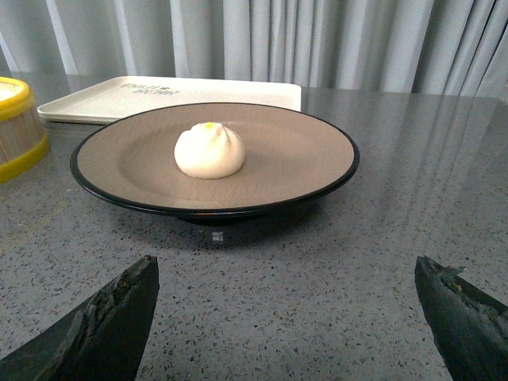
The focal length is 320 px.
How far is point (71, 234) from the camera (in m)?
0.230
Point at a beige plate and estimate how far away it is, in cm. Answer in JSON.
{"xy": [294, 152], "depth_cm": 29.6}
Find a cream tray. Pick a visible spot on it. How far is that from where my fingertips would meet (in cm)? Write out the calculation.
Where the fingertips would meet: at (279, 265), depth ~ 10.0 cm
Cream tray: at (120, 97), depth ~ 57.3 cm
Forward = object depth - fingertip depth = 57.3 - 10.0 = 47.3 cm
Right of the fingertips ~ -25.2 cm
Down from the fingertips ~ -20.0 cm
Straight-line distance = sqrt(forward**2 + right**2 + down**2) = sqrt(47.3**2 + (-25.2)**2 + (-20.0)**2) = 57.2 cm
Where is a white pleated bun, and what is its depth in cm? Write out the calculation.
Position in the image: (210, 152)
Edge pixels: (174, 150), (244, 150)
Apparent span = 244 - 174 = 70 px
Real span ~ 5.8 cm
Depth = focal length * real span / apparent span = 320 * 5.8 / 70 = 26.5 cm
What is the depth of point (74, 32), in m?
0.691
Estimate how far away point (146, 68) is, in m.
0.713
